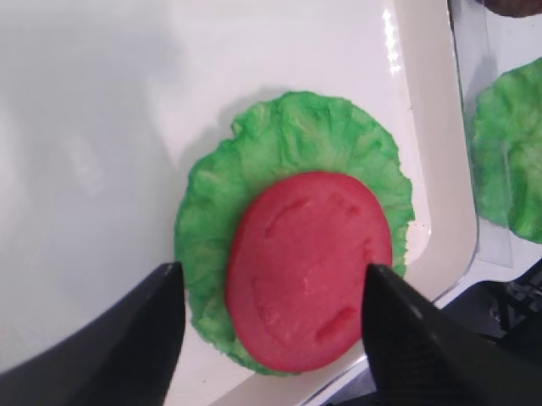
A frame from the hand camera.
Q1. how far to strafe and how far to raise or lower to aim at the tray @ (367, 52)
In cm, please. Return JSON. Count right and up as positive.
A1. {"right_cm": 4.7, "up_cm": 5.6}

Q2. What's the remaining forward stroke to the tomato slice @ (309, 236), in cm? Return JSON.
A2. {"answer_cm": 3.3}

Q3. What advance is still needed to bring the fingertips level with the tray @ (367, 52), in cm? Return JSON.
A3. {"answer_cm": 10.9}

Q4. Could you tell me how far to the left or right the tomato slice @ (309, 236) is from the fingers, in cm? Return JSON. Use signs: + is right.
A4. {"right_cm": 1.3}

